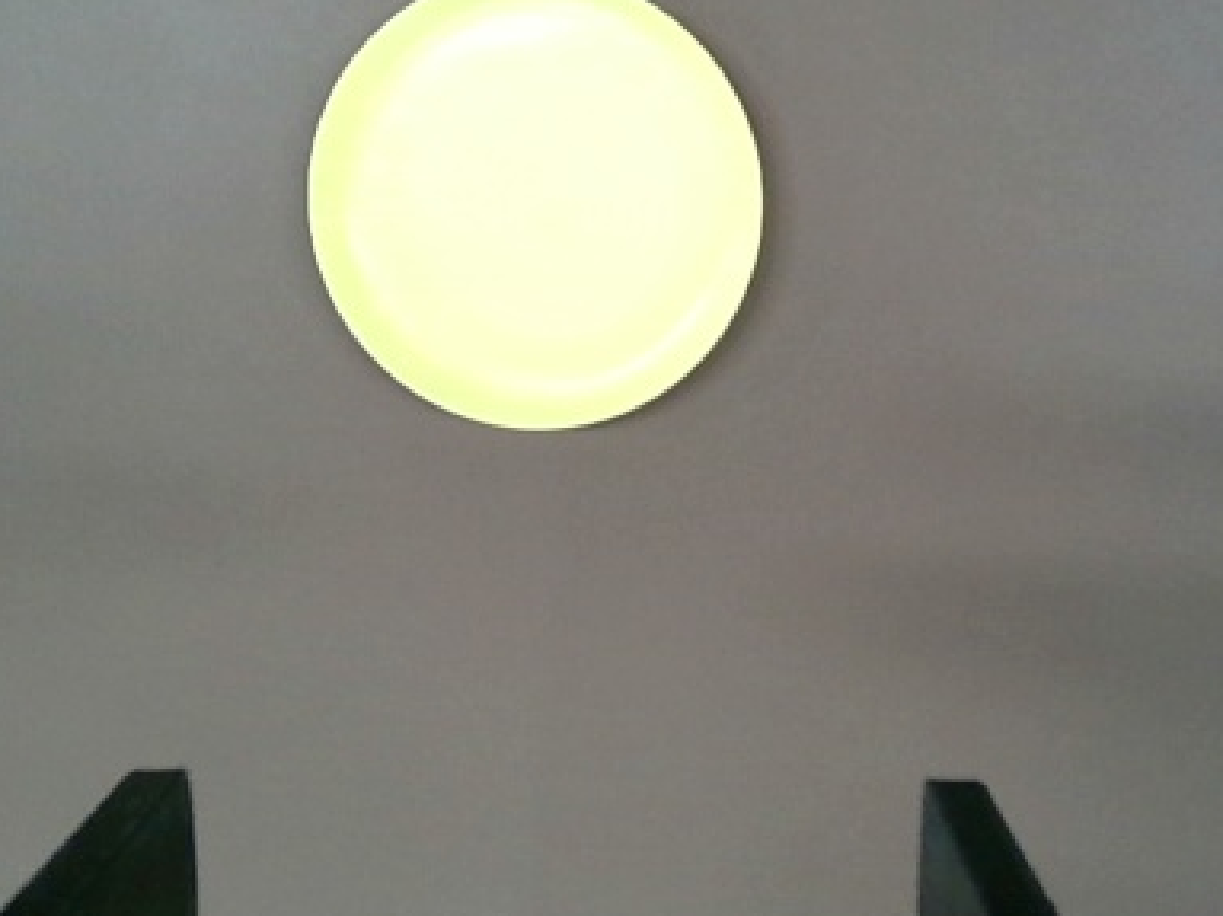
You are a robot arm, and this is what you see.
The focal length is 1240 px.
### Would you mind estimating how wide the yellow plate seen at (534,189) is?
18.5cm

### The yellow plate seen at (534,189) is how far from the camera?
51.2cm

